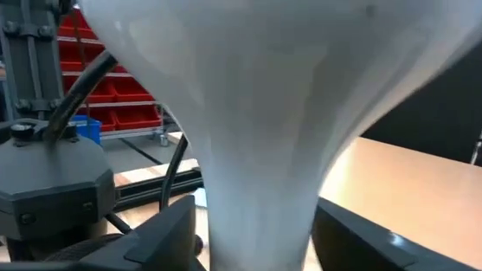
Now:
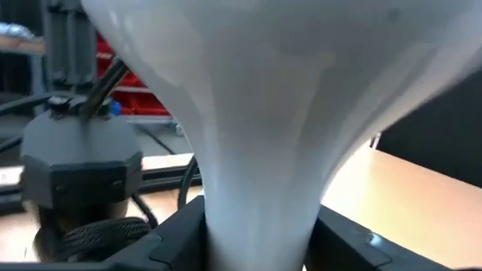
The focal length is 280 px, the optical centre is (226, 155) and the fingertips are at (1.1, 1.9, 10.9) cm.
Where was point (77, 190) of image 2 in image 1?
[46, 216]
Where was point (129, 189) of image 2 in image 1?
[102, 209]
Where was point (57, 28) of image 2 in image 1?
[17, 54]
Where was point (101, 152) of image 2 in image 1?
[69, 175]
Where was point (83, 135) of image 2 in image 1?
[50, 159]
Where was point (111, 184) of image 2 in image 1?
[81, 207]
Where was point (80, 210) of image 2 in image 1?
[55, 237]
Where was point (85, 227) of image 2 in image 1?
[60, 252]
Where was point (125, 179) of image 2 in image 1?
[96, 200]
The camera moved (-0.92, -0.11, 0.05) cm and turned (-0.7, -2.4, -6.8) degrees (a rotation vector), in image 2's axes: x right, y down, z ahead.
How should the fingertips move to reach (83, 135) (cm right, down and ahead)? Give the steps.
In image 1: (50, 159)
Lens distortion: small
Corrected for the turn = (50, 159) rotated by (0.7, 2.4, 6.8) degrees = (67, 136)
Parallax in x = 67 - 83 = -16 px
Pixels from centre = 67 - 226 = -159 px
Depth = (focal length × move right - pixels from centre × move ahead) / parallax = (280 × (-0.92) - (-159) × 0.05) / (-16) = (-257.6 - (-7.95)) / (-16) = -249.65 / (-16) = 15.6 cm
Right of the camera = (x - centre x) × depth / focal length = (83 - 226) × 15.6 / 280 = -8.0 cm
Down from the camera = (y - centre y) × depth / focal length = (135 - 155) × 15.6 / 280 = -1.1 cm
Offset = (right, down, depth) - fingertips = (-8.0, -1.1, 15.6) - (1.1, 1.9, 10.9) = (-9.1, -3.0, 4.7) cm
Is that point where the fingertips would close? no
